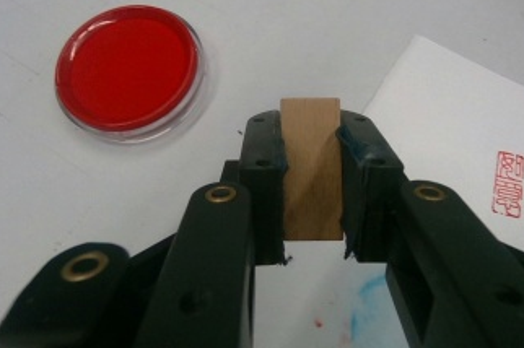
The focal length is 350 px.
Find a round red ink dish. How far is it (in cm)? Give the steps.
Location: (131, 59)
Edge pixels: (56, 73), (202, 73)
Size in the image = 202 - 56 = 146 px
True size: about 7.7 cm
Distance = focal length * true size / size in the image = 350 * 7.7 / 146 = 18.5 cm
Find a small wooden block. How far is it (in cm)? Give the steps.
Location: (310, 114)
Edge pixels: (309, 97), (313, 239)
Size in the image = sqrt((313 - 309)^2 + (239 - 97)^2) = 142 px
True size: about 4.0 cm
Distance = focal length * true size / size in the image = 350 * 4.0 / 142 = 9.9 cm
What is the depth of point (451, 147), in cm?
17.8
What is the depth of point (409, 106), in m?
0.186
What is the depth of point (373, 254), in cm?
8.8
